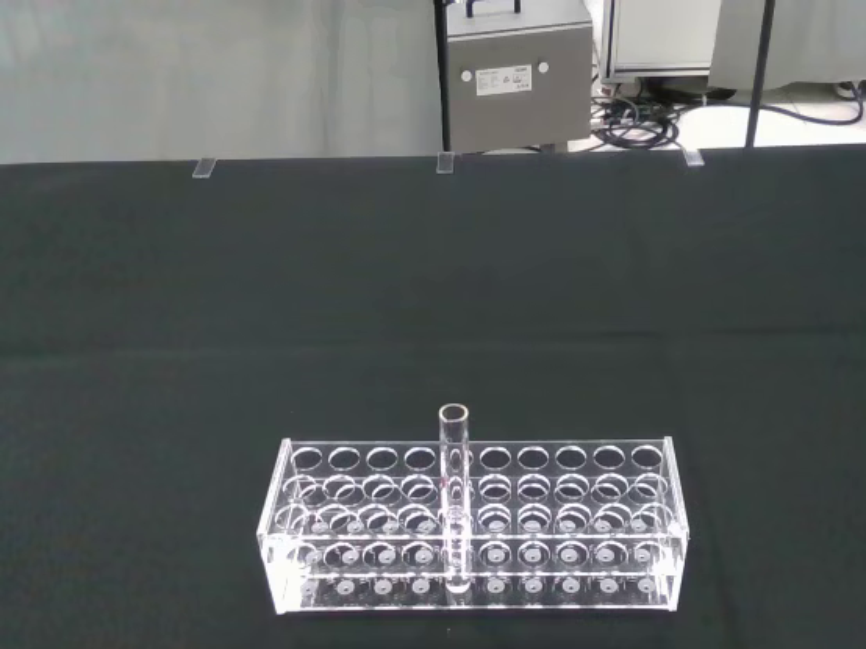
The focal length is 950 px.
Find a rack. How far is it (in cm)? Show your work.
Position in the image: (472, 524)
Opposite edges: (263, 509), (685, 507)
Size in the image = sqrt((685 - 263)**2 + (509 - 507)**2) = 422 px
Physical size ~ 25.2 cm
Depth = focal length * physical size / size in the image = 950 * 25.2 / 422 = 56.7 cm
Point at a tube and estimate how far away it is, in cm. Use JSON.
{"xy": [455, 493], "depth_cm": 57.1}
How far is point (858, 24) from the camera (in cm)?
257.0
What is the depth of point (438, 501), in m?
0.614
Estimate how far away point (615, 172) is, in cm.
102.8
